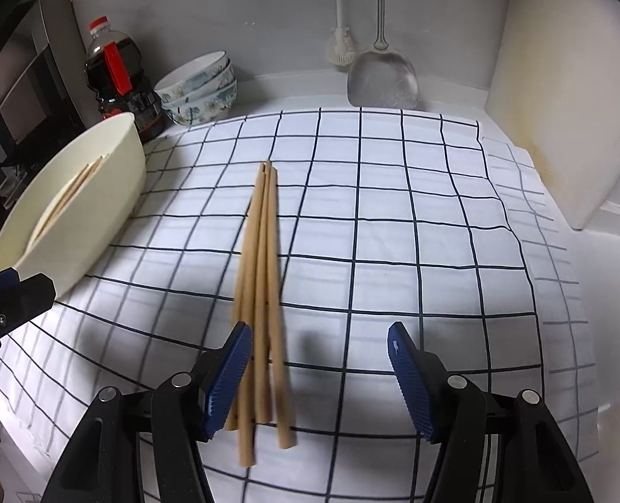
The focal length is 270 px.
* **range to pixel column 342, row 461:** 11.0 cm
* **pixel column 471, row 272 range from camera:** 16.7 cm
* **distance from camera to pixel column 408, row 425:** 11.8 cm
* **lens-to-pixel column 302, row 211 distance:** 21.8 cm
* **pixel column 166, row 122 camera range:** 38.3 cm
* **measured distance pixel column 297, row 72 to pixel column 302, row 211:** 28.1 cm
